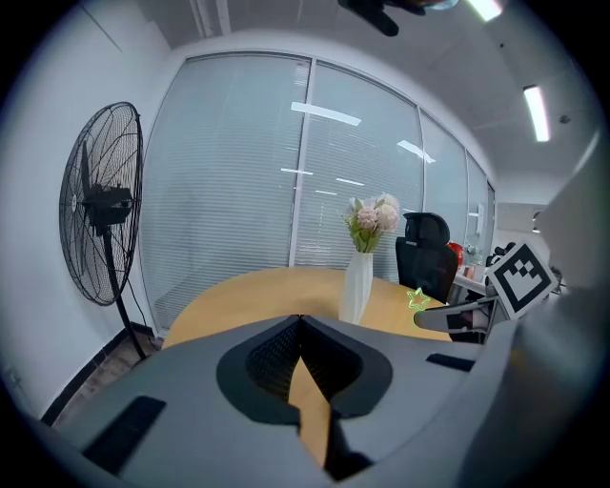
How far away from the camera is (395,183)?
3.204 ft

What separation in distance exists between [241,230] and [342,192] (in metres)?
0.682

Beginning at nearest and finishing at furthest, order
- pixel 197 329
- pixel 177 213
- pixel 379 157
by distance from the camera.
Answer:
pixel 197 329
pixel 177 213
pixel 379 157

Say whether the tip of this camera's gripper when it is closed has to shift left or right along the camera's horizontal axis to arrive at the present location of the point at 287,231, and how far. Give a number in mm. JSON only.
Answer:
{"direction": "left", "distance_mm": 111}

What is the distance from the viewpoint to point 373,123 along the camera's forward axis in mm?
869

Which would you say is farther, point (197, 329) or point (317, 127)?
point (317, 127)

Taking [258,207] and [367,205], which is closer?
[367,205]

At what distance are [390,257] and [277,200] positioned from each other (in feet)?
3.144

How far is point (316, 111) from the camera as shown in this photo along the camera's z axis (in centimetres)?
78.0

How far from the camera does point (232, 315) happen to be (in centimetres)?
35.0

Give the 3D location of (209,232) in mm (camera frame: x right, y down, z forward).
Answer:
(-574, -71, 778)

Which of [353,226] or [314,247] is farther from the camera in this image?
[314,247]

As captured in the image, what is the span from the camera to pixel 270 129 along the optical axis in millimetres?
754

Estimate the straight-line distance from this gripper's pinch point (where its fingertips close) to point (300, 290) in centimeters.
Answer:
47.8

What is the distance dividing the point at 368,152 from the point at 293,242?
850mm

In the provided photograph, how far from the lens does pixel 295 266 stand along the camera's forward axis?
906 millimetres

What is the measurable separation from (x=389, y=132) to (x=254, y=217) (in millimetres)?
1252

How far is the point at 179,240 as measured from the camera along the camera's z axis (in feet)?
2.442

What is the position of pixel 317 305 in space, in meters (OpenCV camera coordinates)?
(0.046, 0.208, 0.462)

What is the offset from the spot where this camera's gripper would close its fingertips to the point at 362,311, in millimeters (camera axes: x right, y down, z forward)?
(147, 127, 239)

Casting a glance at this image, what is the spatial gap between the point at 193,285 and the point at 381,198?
1106 millimetres

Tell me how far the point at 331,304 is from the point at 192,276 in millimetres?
883

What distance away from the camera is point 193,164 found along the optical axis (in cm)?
69.3

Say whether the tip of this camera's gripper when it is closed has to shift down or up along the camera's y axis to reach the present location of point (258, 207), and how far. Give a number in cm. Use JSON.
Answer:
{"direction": "up", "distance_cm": 26.9}

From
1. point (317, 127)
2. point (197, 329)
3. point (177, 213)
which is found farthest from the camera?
point (317, 127)

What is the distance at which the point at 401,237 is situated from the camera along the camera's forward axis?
2.836 ft

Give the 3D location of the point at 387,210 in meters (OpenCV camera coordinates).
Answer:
(0.155, -0.063, 0.244)
